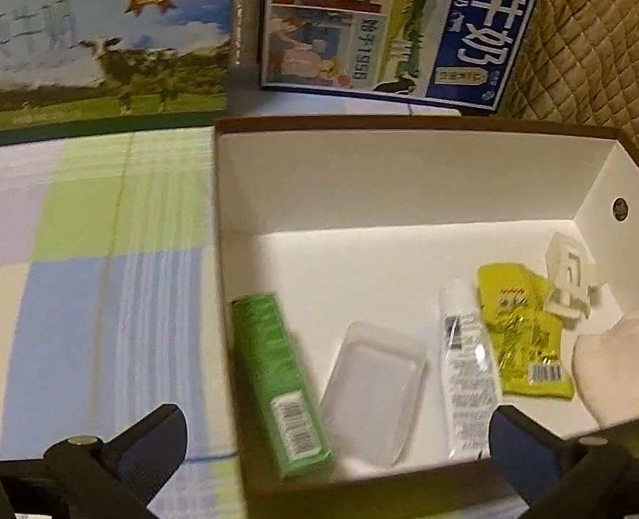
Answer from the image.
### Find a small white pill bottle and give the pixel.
I don't see the small white pill bottle anywhere in the frame.

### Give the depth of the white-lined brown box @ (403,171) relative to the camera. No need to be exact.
About 41 centimetres

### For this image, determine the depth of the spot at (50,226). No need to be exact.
About 42 centimetres

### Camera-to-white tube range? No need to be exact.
About 36 centimetres

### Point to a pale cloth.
(627,363)

